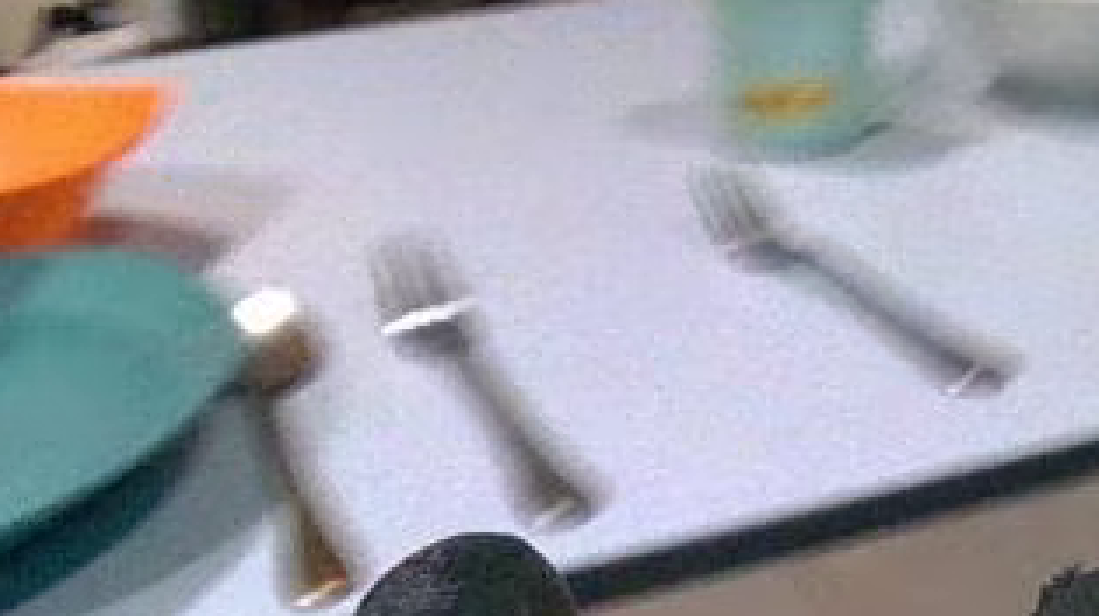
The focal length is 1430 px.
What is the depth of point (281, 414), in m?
0.45
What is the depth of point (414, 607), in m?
0.09
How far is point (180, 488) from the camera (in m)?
0.40
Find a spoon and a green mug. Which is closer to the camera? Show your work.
Spoon: pixel (281, 358), depth: about 46.5 cm
Green mug: pixel (803, 85), depth: about 66.3 cm
Comparison: 46.5 < 66.3
Closer to the camera: spoon
